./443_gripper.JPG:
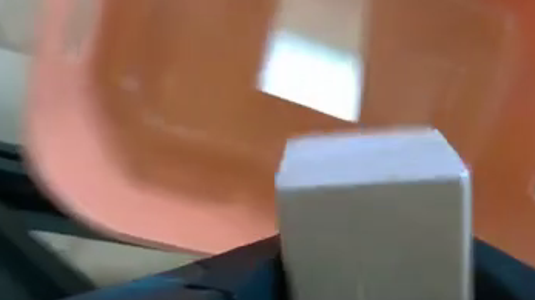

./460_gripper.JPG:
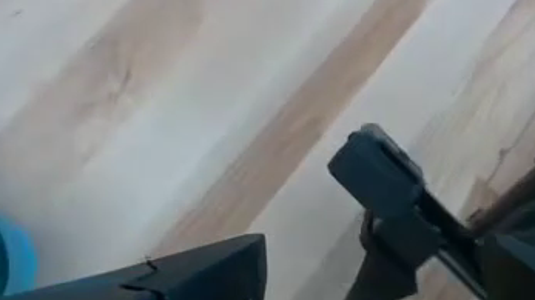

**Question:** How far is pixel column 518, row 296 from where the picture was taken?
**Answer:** In camera coordinates, pixel column 518, row 296 has a depth of 0.082 metres.

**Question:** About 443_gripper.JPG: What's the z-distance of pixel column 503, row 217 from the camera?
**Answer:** The depth of pixel column 503, row 217 is 0.167 metres.

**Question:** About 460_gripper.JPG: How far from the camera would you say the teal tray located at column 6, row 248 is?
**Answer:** The teal tray located at column 6, row 248 has a depth from the camera of 0.244 metres.

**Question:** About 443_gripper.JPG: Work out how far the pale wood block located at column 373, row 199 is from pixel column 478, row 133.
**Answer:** Between the pale wood block located at column 373, row 199 and pixel column 478, row 133, the distance is 0.124 metres.

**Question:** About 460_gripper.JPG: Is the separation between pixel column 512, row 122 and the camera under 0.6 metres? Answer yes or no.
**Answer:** yes

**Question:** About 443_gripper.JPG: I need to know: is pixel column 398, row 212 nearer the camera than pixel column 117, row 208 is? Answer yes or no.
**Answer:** yes

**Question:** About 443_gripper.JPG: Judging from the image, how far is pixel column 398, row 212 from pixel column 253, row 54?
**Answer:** The vector from pixel column 398, row 212 to pixel column 253, row 54 has a length of 0.107 metres.

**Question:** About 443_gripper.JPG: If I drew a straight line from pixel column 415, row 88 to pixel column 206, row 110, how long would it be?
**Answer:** The distance from pixel column 415, row 88 to pixel column 206, row 110 is 0.075 metres.

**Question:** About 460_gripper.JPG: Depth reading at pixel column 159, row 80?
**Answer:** Measured from the camera, pixel column 159, row 80 is 0.288 metres away.

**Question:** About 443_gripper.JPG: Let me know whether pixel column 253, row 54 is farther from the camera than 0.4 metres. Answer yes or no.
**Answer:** no

